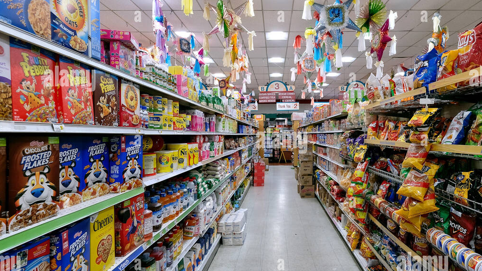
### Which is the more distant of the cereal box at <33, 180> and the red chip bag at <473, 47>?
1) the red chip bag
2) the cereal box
1

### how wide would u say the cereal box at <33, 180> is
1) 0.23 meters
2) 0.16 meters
2

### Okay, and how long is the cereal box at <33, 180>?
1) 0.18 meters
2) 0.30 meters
2

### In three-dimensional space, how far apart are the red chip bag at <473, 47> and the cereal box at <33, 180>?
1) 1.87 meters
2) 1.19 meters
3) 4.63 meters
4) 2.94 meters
1

